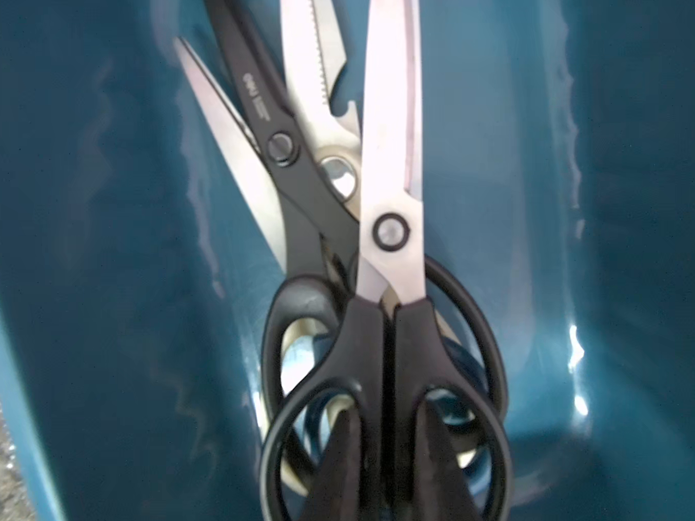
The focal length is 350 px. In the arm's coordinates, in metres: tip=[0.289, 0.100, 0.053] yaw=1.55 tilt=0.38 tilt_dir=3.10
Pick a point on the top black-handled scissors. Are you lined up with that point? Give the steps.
Top black-handled scissors: pixel (391, 148)
Spot straight below the gripper: (377, 429)
Error right in the picture ≈ 0.003 m
Error up in the picture ≈ 0.071 m
Picture right, in the arm's axes = (cos(yaw), sin(yaw)) = (cos(1.55), sin(1.55)) = (0.021, 1.000)
Picture up, in the arm's axes = (-sin(yaw), cos(yaw)) = (-1.000, 0.021)
Move = error right · picture right + error up · picture up = 0.003 · (0.021, 1.000) + 0.071 · (-1.000, 0.021) = (-0.071, 0.004) m
New position = tip + move = (0.289, 0.100) + (-0.071, 0.004) = (0.218, 0.104) m
Distance to move = √((-0.071)² + 0.004²) = 0.071 m
Lined up (within 0.02 m)? 0.071 ≥ 0.02, so no
